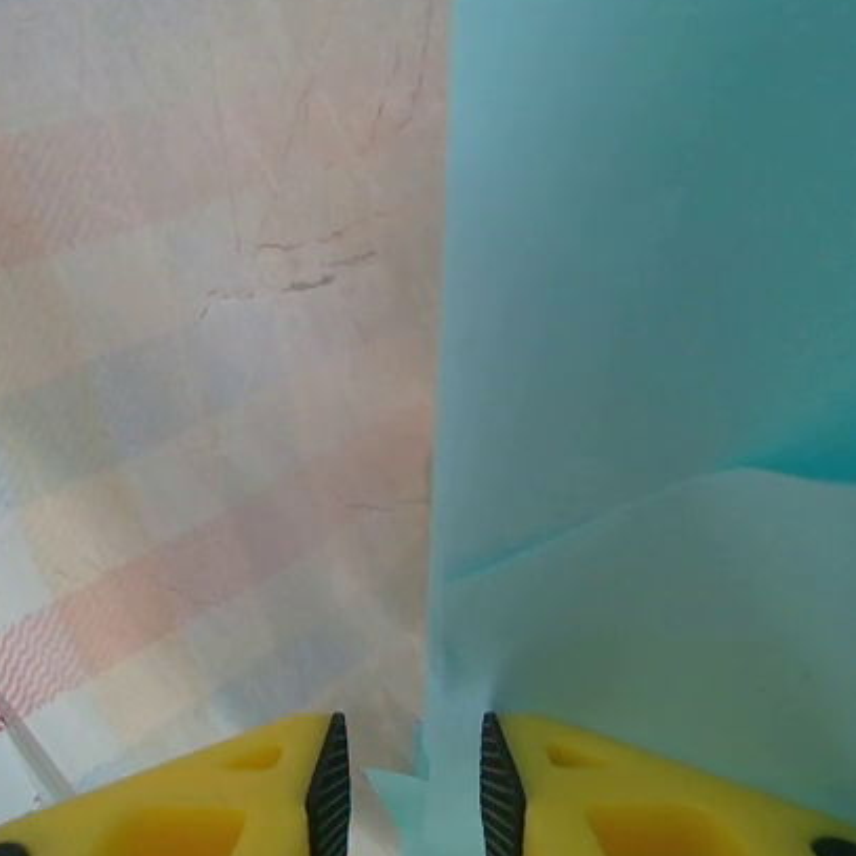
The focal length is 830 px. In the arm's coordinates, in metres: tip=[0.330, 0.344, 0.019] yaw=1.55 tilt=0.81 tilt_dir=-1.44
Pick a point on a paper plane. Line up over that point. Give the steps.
Paper plane: at (749, 356)
Where the gripper would land: (473, 706)
Gap right in the picture ≈ 0.023 m
Gap up in the picture ≈ 0.055 m
Picture right, in the arm's axes = (cos(yaw), sin(yaw)) = (cos(1.55), sin(1.55)) = (0.021, 1.000)
Picture up, in the arm's axes = (-sin(yaw), cos(yaw)) = (-1.000, 0.021)
Move = gap right × picture right + gap up × picture up = 0.023 × (0.021, 1.000) + 0.055 × (-1.000, 0.021) = (-0.055, 0.024) m
Target = tip + move = (0.330, 0.344) + (-0.055, 0.024) = (0.275, 0.368) m
Distance to move = √((-0.055)² + 0.024²) = 0.060 m
Lined up to begin with (within 0.02 m)? 0.060 ≥ 0.02, so no
